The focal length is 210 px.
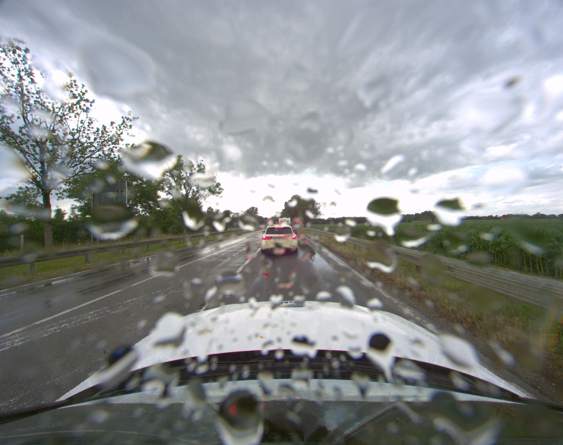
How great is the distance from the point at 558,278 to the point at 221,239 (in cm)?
2340

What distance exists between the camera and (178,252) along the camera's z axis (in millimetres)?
16395

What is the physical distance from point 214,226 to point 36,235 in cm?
3817

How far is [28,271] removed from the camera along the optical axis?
7596mm

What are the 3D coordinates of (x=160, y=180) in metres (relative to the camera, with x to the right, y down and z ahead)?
(-16.25, -5.27, 27.38)

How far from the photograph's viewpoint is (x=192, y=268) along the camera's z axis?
24.4 feet

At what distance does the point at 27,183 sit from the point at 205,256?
11944 mm

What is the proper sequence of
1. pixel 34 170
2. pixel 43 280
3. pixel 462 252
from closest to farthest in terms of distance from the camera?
pixel 43 280 < pixel 462 252 < pixel 34 170

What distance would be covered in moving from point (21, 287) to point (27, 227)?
28002 mm

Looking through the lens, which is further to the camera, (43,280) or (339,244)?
(339,244)

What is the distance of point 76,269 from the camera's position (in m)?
7.84

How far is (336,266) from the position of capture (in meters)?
7.32

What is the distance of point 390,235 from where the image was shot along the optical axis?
71.6 ft

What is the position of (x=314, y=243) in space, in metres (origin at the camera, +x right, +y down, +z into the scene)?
(2.12, 1.59, 15.18)

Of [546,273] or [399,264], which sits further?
[546,273]

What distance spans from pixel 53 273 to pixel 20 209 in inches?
1033

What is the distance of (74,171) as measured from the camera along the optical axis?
45.7ft

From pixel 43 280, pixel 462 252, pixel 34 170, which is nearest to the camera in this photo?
pixel 43 280

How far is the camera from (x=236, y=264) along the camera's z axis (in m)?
7.74

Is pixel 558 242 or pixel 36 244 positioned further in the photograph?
pixel 36 244

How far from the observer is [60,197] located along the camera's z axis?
38.3 ft

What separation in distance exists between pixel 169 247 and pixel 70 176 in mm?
8060

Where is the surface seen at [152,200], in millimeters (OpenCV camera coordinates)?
(-20070, -3055, 31825)
